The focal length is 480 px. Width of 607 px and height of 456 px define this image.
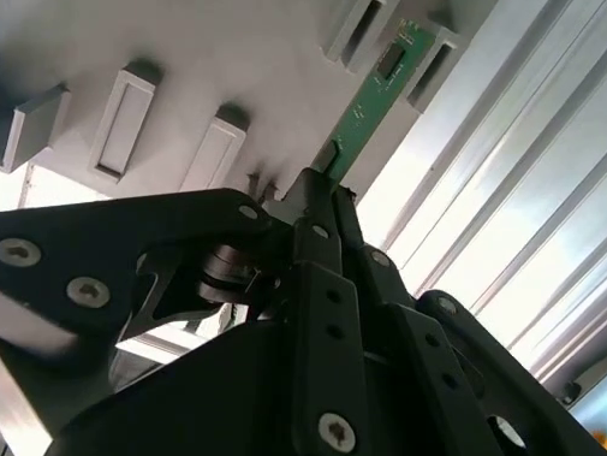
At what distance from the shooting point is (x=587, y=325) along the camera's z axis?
0.320 meters

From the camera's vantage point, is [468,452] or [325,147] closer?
[468,452]

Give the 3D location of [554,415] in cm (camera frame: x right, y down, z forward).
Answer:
(5.1, 3.8, 9.8)

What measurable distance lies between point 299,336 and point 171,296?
4.0 cm

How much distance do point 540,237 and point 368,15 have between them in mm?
170

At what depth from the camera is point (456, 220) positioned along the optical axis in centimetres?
27.8

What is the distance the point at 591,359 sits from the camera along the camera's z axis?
0.332m

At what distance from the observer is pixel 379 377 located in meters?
0.091

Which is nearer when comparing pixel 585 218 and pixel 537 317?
pixel 585 218

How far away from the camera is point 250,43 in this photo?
0.727 ft

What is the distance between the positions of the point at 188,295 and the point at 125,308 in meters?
0.036

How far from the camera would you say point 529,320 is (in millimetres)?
318

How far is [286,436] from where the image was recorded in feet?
0.208

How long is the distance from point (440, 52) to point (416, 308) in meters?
0.131

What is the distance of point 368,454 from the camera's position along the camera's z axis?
6.5 cm

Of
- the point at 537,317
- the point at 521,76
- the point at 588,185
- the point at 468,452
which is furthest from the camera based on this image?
the point at 537,317

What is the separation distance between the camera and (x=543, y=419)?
0.097 m

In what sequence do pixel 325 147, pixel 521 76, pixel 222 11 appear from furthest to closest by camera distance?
pixel 521 76 > pixel 222 11 > pixel 325 147

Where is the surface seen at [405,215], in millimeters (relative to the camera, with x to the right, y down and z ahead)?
(59, -7, 276)

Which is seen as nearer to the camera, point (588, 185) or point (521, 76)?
point (521, 76)

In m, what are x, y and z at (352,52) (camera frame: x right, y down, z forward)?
(0.021, -0.076, 0.207)

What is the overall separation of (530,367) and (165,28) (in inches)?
12.54

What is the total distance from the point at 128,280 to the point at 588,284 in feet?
1.006
